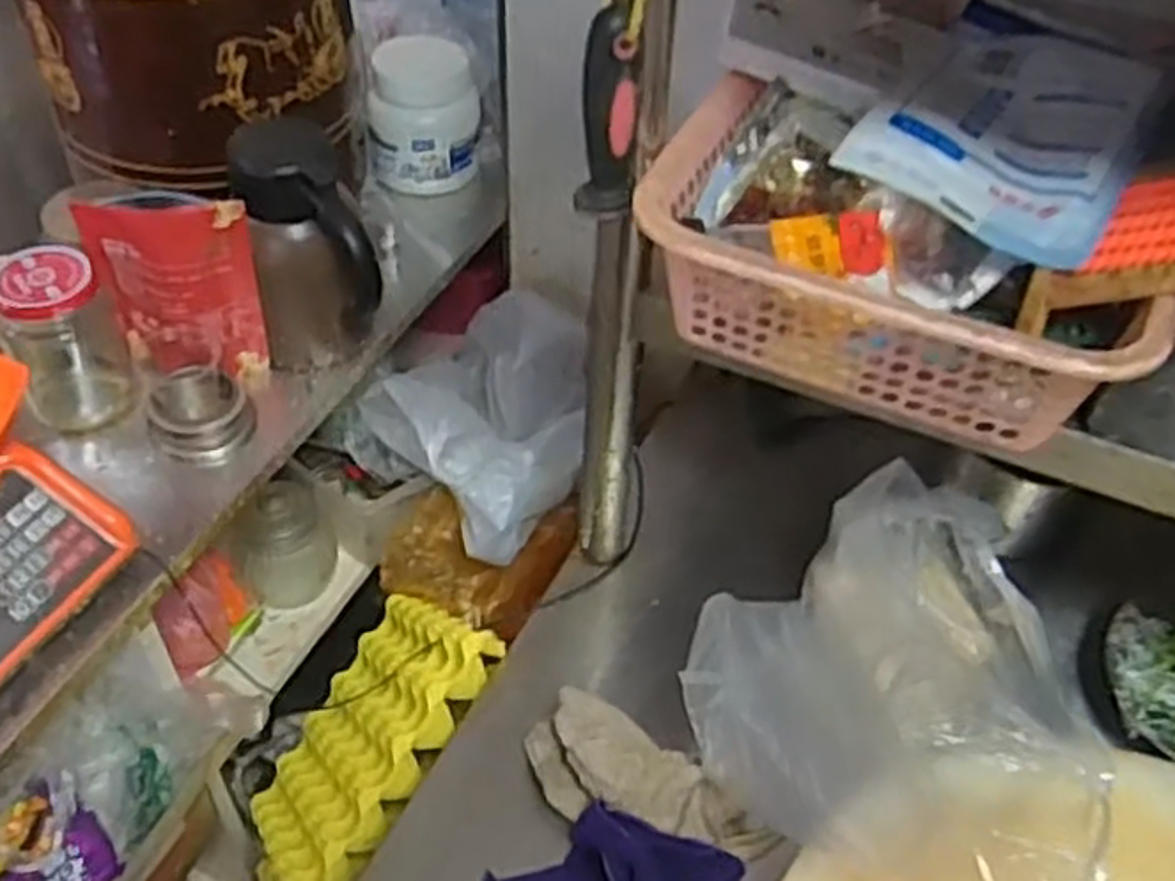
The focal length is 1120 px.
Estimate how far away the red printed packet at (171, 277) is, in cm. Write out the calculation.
Edge pixels: (80, 247), (252, 247)
Actual size ≈ 14.1 cm
Size in pixels = 252 - 80 = 172 px
Depth = focal length · actual size / size in pixels = 1120 · 14.1 / 172 = 91.8 cm
